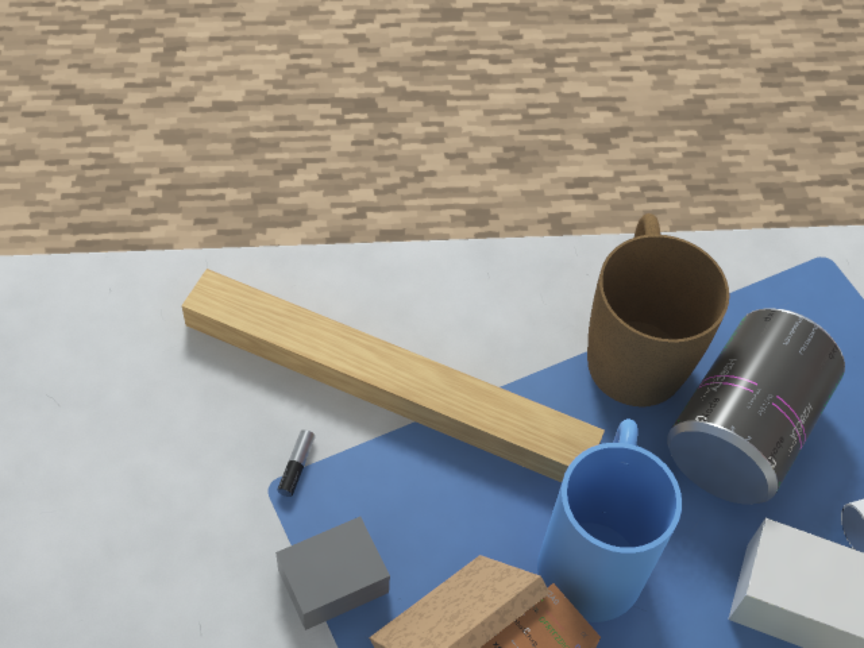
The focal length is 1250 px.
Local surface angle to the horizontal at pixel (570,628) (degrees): 0
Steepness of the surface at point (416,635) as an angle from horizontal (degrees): 52
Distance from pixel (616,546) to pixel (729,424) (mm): 105
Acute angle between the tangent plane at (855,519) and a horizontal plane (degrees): 89
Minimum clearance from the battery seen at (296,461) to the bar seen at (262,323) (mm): 39
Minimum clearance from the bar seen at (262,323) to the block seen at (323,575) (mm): 87
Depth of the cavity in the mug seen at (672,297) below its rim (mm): 89
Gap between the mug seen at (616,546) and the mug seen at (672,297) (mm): 46
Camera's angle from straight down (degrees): 33
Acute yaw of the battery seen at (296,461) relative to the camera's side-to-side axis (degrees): 74
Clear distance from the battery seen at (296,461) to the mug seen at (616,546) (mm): 158
